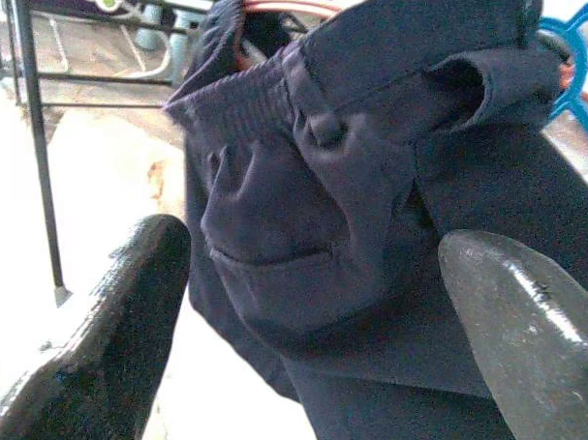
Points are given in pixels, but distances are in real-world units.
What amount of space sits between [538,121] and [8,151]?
1.05m

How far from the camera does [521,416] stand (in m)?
0.07

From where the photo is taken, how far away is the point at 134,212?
0.89 metres

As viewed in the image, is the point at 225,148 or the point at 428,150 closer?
the point at 428,150

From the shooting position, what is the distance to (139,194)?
36.21 inches

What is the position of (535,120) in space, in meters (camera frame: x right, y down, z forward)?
(0.080, -0.033, 0.130)

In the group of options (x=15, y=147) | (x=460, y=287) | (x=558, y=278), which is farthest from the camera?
(x=15, y=147)

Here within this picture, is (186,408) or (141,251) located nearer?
(141,251)

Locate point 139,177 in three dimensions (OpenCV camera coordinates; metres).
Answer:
(-0.371, -0.103, 0.943)

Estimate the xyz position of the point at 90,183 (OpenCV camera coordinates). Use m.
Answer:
(-0.466, -0.084, 0.895)

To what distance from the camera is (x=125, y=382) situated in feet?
0.21

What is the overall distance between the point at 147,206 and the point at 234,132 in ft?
2.59

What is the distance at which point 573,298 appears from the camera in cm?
6.4

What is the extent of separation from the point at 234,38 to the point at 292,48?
2.69 inches

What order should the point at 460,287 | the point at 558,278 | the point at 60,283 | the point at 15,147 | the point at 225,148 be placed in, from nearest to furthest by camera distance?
the point at 558,278 → the point at 460,287 → the point at 225,148 → the point at 60,283 → the point at 15,147

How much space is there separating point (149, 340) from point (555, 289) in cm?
7.2

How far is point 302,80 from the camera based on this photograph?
0.521 feet

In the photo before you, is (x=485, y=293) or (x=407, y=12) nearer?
(x=485, y=293)

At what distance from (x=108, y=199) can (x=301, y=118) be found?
2.755 feet

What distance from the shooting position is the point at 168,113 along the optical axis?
20.3 cm

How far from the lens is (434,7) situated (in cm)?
13.9

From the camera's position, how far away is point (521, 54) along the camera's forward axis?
12.5 cm
